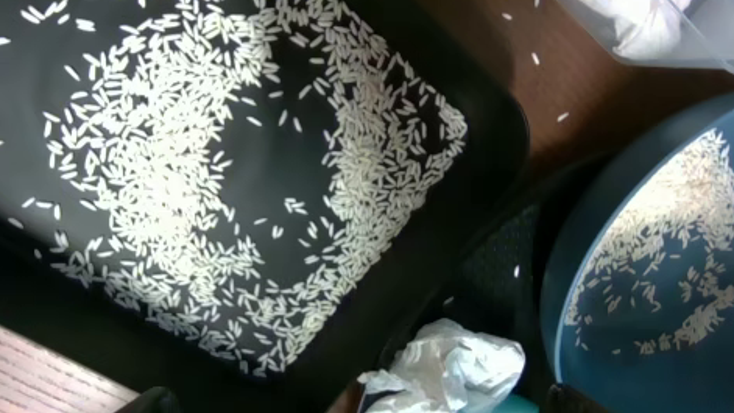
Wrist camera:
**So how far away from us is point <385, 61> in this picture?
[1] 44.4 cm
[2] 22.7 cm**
2

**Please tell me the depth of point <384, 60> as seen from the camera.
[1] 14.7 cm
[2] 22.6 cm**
2

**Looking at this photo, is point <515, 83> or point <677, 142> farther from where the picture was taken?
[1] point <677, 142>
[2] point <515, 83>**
2

